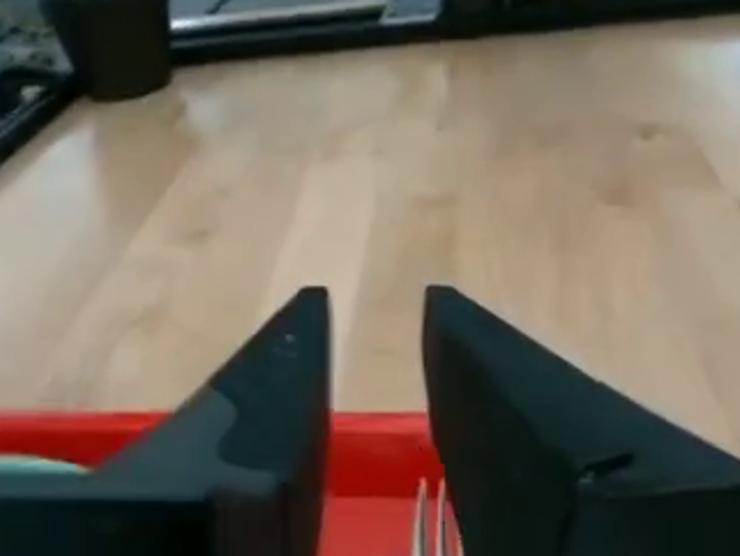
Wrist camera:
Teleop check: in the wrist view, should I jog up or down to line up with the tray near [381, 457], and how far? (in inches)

4.3 inches down.

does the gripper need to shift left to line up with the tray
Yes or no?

No.

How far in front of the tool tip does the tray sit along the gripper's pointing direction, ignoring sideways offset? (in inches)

About 4.3 inches.

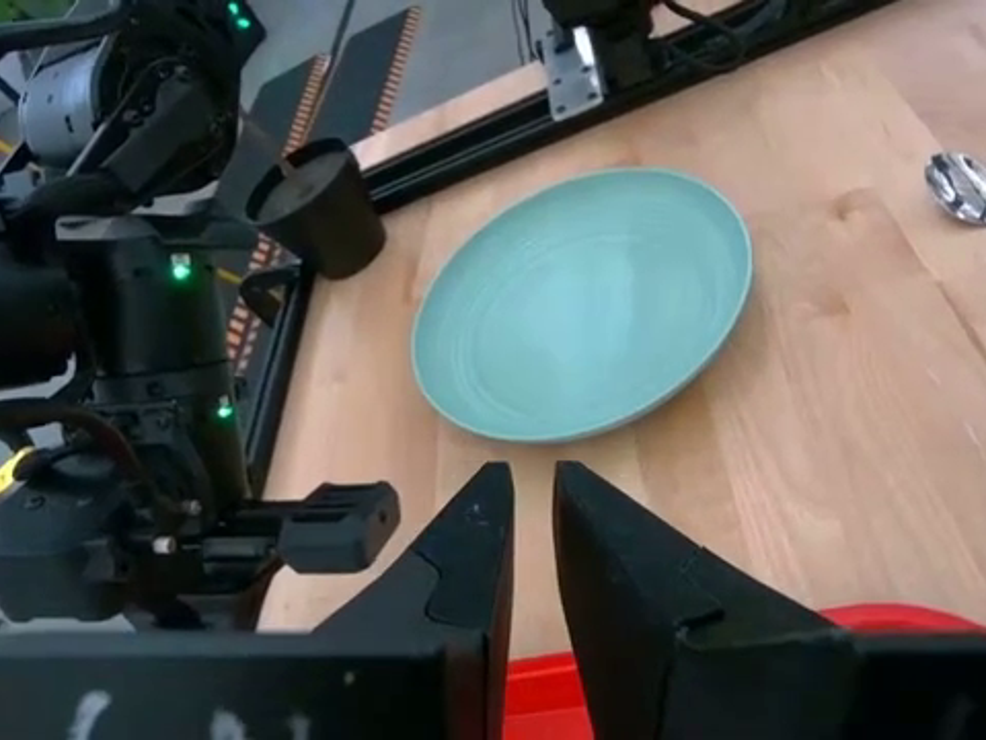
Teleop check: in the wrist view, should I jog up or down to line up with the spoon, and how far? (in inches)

0.9 inches up.

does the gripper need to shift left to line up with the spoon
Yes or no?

No.

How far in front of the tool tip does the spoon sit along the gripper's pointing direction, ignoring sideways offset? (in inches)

About 12.2 inches.

